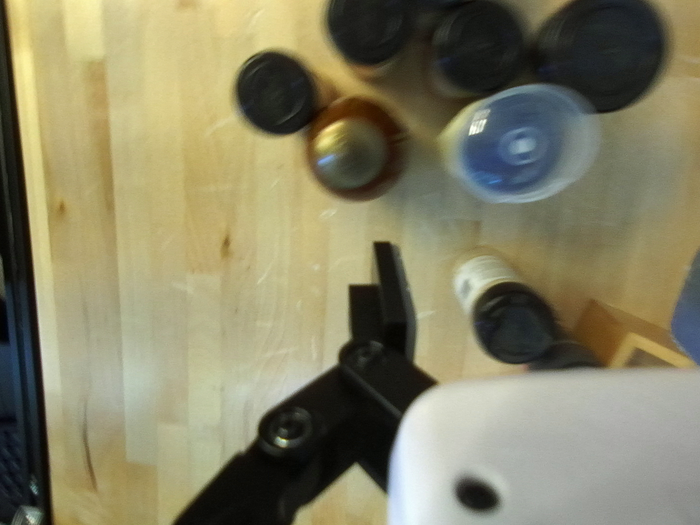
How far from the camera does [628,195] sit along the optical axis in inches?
14.61

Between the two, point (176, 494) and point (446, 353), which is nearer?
point (446, 353)

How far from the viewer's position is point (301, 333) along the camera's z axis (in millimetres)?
412

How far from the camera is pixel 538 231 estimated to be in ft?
1.251

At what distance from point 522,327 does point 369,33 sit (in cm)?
17.7

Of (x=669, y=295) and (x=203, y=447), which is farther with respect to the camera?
(x=203, y=447)

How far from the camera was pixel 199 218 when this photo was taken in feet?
1.291

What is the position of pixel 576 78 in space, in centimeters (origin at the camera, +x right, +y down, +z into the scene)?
(10.4, -8.4, 23.6)

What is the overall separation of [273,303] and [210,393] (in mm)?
100

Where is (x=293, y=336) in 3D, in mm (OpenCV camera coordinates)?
(-46, 60, 413)

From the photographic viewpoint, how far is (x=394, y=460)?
85 mm

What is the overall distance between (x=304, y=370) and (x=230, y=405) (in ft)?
0.238

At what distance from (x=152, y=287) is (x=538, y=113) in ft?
1.033

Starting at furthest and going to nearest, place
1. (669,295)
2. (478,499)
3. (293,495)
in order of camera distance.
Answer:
(669,295) → (293,495) → (478,499)

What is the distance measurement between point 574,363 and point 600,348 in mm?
79

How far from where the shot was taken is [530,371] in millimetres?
310

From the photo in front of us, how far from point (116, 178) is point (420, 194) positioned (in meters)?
0.234

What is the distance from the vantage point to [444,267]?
0.392 m

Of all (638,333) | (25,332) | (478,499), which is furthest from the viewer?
(25,332)

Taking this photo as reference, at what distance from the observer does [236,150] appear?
0.379m

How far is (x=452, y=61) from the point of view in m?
0.255

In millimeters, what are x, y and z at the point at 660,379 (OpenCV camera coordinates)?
(55, 21, 92)

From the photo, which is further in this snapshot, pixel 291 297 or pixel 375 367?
pixel 291 297
